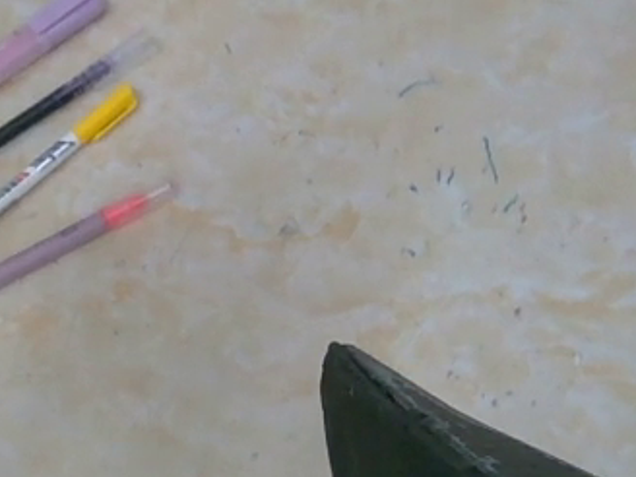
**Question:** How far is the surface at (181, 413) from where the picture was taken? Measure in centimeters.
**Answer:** 38.6cm

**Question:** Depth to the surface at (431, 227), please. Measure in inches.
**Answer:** 16.5in

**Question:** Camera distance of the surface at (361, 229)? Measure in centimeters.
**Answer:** 42.1cm

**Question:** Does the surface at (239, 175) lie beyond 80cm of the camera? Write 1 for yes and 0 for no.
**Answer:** 0

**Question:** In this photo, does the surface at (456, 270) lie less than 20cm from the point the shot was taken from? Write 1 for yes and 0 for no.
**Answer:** 0

